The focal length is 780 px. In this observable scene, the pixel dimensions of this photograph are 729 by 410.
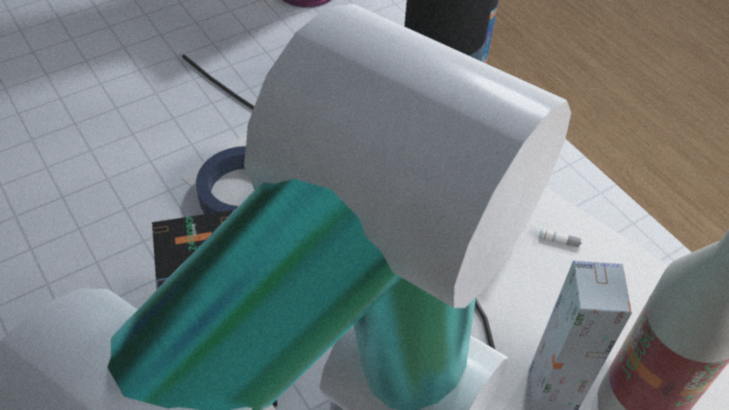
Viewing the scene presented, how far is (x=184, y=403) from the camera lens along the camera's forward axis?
13.99 inches

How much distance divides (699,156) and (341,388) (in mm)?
1926

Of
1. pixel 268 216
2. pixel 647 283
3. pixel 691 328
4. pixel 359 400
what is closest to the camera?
pixel 268 216

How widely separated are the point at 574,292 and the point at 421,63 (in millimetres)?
327

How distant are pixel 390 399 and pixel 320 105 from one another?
30.8 centimetres

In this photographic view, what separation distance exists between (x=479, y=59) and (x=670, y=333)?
0.367 meters

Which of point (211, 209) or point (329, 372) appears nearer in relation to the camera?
point (329, 372)

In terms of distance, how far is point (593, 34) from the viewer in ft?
8.511

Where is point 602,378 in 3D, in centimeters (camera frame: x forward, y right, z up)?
(75.2, 22.9, -16.7)

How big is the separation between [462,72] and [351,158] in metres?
0.060

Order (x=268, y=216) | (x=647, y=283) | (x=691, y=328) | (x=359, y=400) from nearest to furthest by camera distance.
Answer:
(x=268, y=216)
(x=691, y=328)
(x=359, y=400)
(x=647, y=283)

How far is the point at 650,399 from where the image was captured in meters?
0.657

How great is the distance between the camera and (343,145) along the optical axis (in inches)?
13.07

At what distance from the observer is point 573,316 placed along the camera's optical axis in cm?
60.5

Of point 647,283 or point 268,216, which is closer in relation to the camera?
point 268,216

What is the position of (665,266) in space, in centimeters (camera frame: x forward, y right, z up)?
(83.9, 32.3, -6.6)

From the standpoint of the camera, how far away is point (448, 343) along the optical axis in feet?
1.616

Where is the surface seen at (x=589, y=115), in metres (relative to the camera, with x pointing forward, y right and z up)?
(2.346, 0.675, 0.270)

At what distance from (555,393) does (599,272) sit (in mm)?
143

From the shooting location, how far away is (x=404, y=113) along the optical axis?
0.325 meters

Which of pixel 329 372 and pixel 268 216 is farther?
pixel 329 372

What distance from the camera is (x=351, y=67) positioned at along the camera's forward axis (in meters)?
0.337

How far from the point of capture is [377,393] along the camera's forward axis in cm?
59.1
